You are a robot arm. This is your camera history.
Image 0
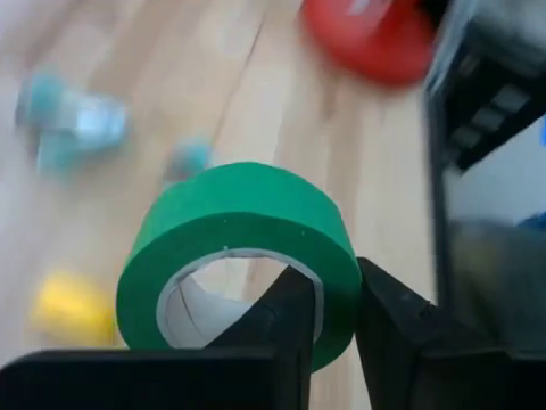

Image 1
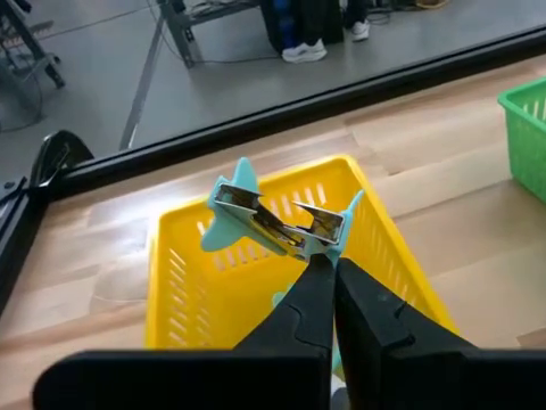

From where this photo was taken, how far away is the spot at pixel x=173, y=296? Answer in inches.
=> 7.8
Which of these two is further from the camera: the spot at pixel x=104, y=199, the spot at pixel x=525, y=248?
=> spot at pixel x=104, y=199
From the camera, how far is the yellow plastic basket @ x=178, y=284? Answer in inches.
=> 8.2
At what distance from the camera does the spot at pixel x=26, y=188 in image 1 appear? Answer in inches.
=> 13.8
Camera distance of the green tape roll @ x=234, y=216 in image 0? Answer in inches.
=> 3.2
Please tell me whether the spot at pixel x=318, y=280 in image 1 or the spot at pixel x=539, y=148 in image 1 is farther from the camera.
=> spot at pixel x=539, y=148 in image 1
